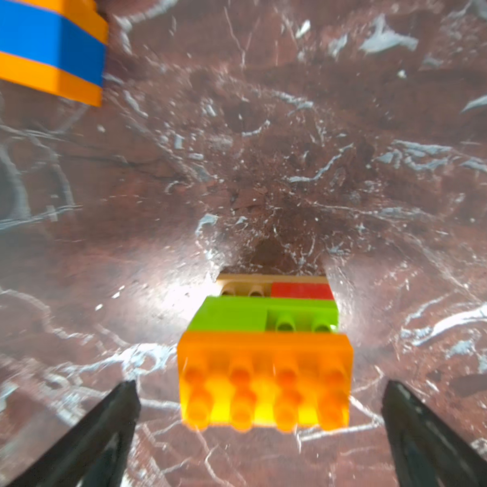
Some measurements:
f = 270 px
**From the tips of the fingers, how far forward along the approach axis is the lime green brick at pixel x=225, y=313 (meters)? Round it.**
Estimated 0.03 m.

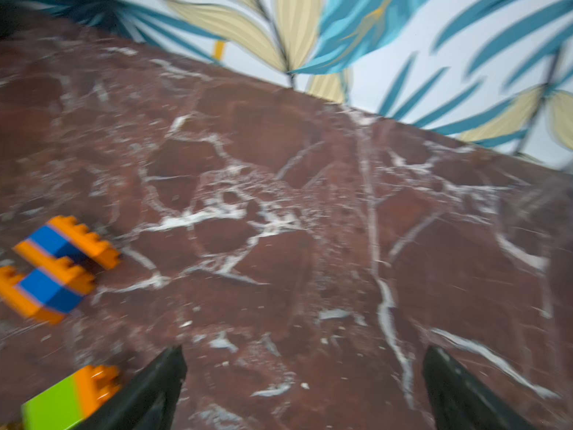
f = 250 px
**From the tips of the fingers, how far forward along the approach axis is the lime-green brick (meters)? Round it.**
Estimated 0.04 m.

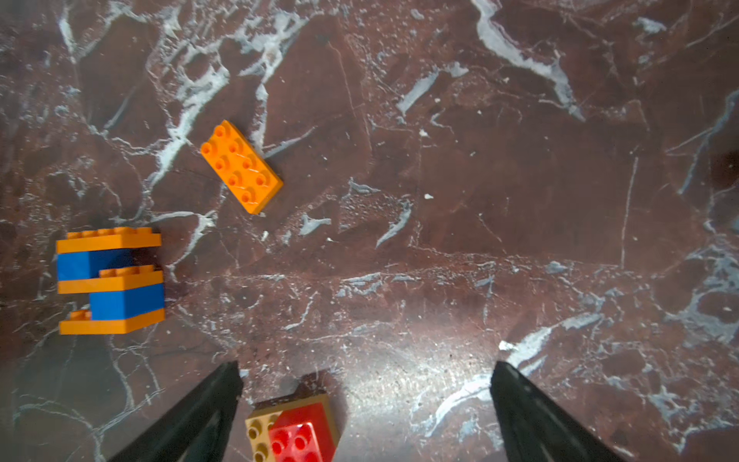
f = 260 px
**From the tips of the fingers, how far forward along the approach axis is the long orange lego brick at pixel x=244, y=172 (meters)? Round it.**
Estimated 0.13 m.

